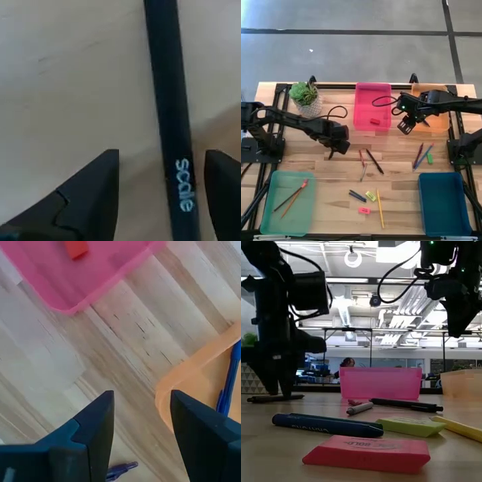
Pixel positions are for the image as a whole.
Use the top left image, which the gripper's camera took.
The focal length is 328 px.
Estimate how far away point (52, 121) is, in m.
0.104
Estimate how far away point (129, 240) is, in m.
0.115
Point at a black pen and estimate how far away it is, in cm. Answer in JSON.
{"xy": [167, 77], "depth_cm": 10.2}
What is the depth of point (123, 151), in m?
0.108
